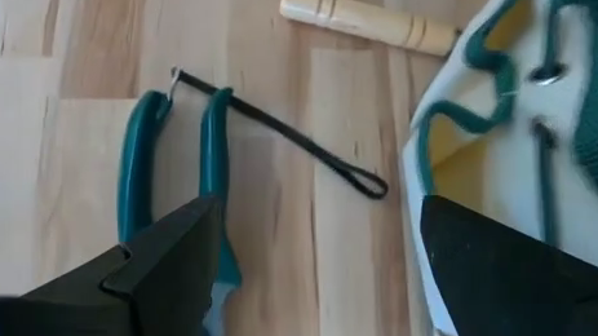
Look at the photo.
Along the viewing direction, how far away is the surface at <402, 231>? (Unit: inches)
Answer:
Around 8.4 inches.
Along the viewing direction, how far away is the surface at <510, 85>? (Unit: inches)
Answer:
Around 4.5 inches.
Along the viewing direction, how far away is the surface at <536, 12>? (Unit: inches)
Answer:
Around 4.6 inches.
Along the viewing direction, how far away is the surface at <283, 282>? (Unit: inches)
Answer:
Around 7.9 inches.
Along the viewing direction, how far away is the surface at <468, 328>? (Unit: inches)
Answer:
Around 3.5 inches.
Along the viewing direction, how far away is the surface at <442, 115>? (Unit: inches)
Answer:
Around 4.7 inches.
